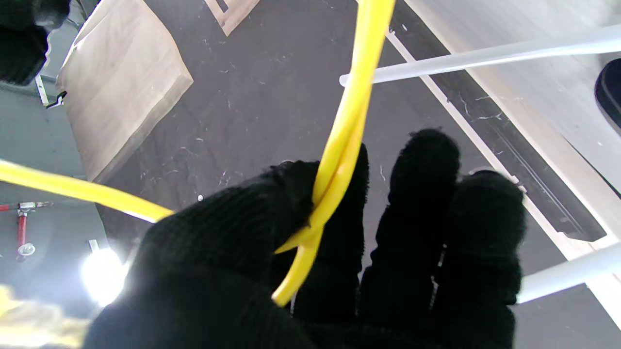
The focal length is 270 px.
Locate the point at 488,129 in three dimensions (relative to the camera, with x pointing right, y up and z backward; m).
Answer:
(0.289, 0.076, -0.425)

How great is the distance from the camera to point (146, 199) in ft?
2.709

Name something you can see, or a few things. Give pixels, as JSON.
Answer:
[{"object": "cable", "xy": [347, 120]}]

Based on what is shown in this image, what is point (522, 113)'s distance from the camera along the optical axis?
0.396 metres

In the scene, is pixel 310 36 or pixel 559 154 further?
pixel 310 36

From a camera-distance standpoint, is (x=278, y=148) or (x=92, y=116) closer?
(x=278, y=148)

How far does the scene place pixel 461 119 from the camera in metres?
0.443

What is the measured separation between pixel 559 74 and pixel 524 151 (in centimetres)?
17.4

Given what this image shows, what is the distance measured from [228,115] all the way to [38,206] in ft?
6.939

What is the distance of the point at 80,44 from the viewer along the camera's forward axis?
3.403 ft

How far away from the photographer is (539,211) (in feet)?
1.309

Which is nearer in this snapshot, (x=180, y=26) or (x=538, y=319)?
(x=538, y=319)

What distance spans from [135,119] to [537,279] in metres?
1.018

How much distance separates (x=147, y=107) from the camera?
82.5 centimetres

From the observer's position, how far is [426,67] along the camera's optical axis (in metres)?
0.187

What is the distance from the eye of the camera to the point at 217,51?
71.1cm

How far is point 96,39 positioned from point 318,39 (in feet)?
3.108

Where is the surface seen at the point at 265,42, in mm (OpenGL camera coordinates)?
(-106, 324, -641)
